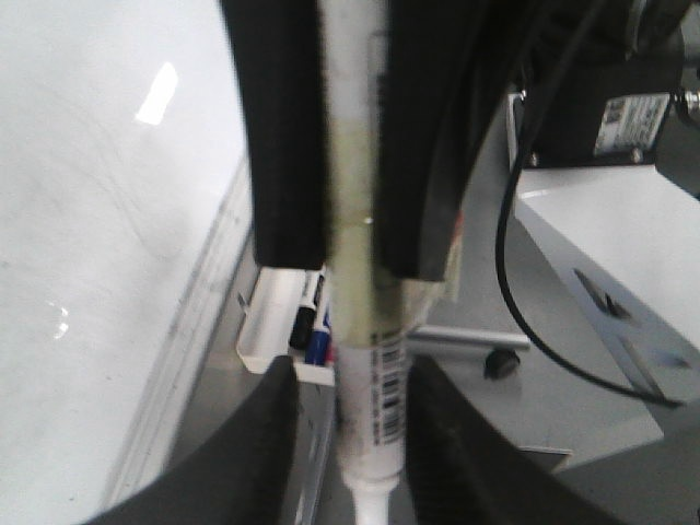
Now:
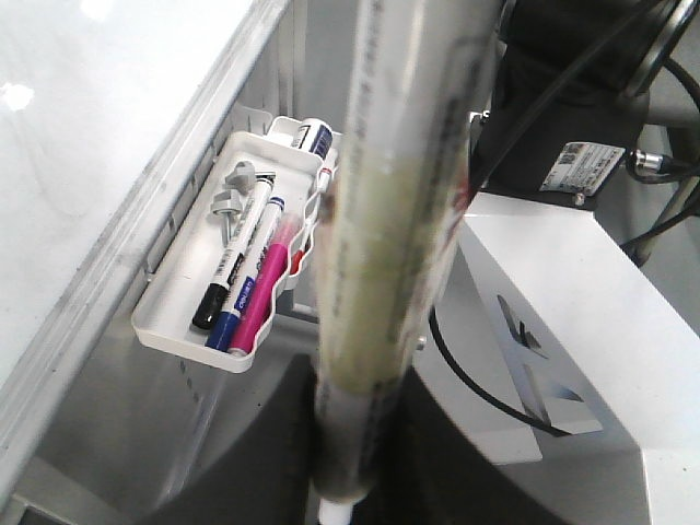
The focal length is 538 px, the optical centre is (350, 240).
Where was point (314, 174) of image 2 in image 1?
hidden
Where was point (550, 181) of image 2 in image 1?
[602, 143]
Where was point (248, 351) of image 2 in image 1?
hidden
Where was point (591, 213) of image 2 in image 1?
[653, 167]
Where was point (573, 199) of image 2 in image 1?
[631, 156]
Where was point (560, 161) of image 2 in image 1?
[606, 121]
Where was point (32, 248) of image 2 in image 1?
[141, 289]
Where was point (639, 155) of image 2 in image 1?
[690, 98]
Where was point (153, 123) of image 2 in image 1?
[220, 170]
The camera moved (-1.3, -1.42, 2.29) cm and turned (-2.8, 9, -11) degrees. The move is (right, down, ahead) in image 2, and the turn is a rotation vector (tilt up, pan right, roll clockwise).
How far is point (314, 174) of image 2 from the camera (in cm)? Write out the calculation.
In image 1: hidden, so can't triangulate
Depth ≈ 49.2 cm
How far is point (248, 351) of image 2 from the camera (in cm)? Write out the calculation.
In image 1: hidden, so can't triangulate
Depth ≈ 37.5 cm
